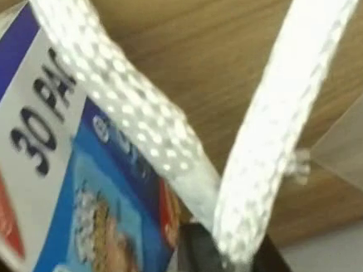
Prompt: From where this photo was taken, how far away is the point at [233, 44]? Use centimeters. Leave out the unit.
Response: 40.4

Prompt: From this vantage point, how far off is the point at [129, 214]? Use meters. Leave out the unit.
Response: 0.293

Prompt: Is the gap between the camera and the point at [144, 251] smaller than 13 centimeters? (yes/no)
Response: no

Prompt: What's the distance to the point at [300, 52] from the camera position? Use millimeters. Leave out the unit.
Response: 146

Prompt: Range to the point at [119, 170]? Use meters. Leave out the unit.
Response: 0.309

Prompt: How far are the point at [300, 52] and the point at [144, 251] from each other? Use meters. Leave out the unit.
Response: 0.171

